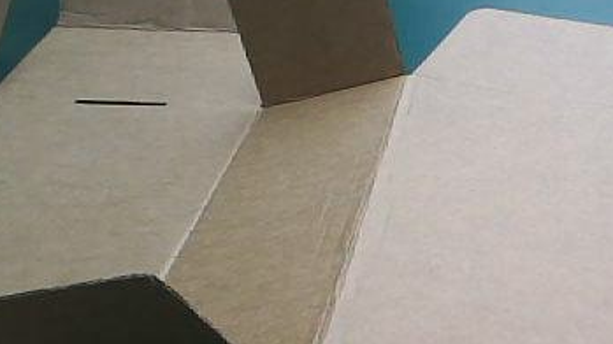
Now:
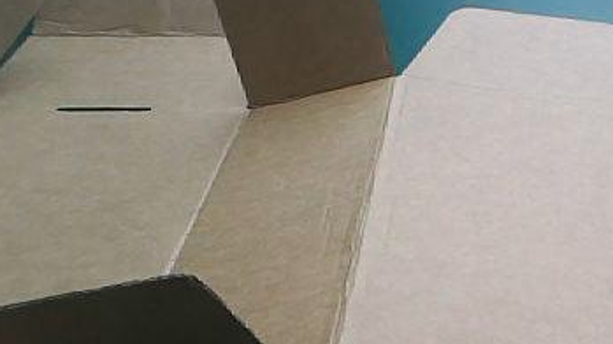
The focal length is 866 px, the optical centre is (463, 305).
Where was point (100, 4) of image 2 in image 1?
out of view
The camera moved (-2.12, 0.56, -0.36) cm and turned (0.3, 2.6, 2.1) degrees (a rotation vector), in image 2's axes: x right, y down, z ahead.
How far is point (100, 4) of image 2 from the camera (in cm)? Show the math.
Match in image 1: out of view, so can't triangulate
Depth by eye ≈ 56.1 cm
